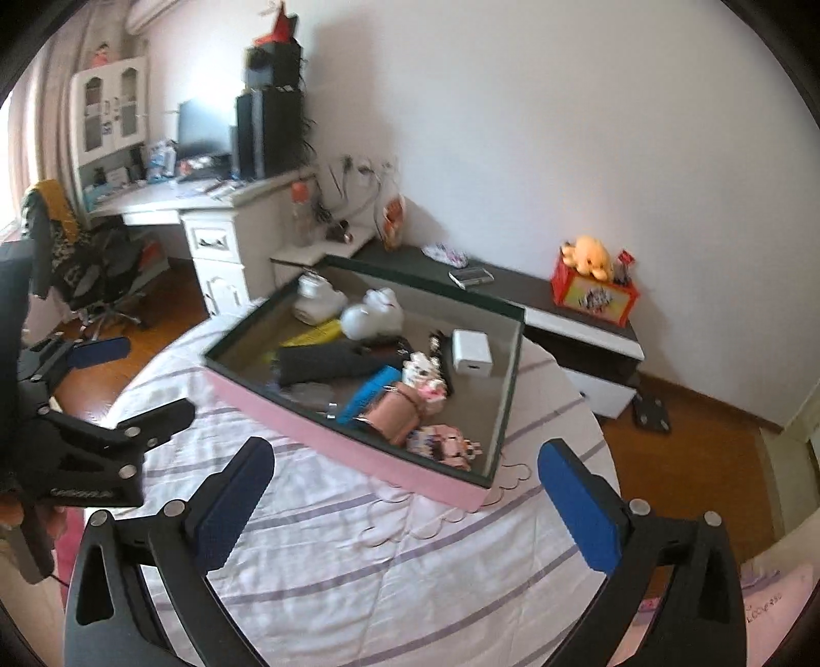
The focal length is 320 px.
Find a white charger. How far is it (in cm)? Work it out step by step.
Pixel: (471, 346)
Opposite edges: (452, 353), (490, 353)
Apparent size = 490 - 452 = 38 px
Real size ≈ 4.3 cm
Distance from the camera = focal length · real size / apparent size = 320 · 4.3 / 38 = 36.2 cm
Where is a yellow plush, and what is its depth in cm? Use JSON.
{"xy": [588, 255], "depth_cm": 95.1}
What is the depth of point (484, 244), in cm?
124.4
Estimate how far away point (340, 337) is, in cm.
36.8
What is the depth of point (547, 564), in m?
0.193
